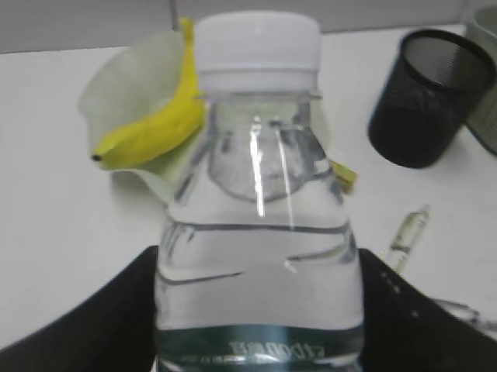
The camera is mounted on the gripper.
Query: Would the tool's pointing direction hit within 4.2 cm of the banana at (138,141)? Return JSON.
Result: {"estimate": false}
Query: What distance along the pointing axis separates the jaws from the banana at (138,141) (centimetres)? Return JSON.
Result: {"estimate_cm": 18.9}
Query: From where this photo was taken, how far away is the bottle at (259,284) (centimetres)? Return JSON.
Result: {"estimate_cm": 9.6}
